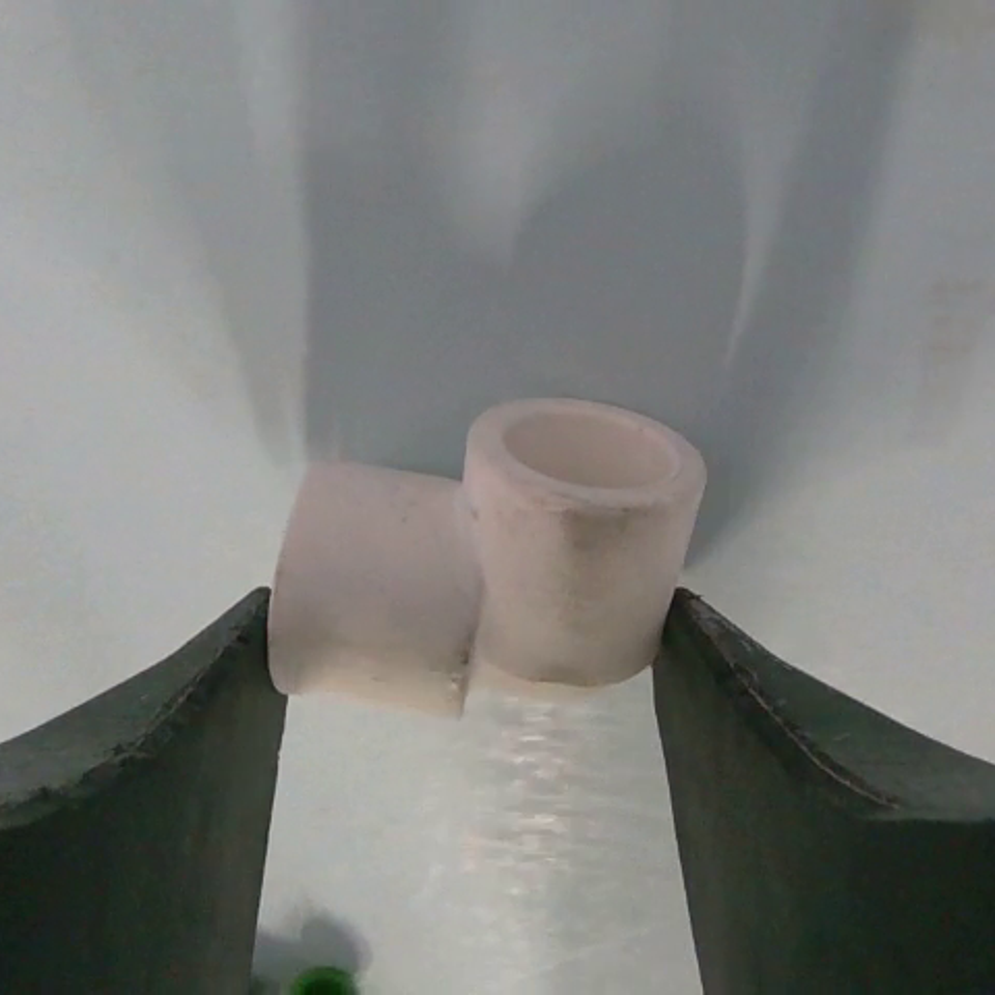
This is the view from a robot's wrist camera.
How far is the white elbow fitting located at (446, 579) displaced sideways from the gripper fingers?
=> 0.003 m to the left
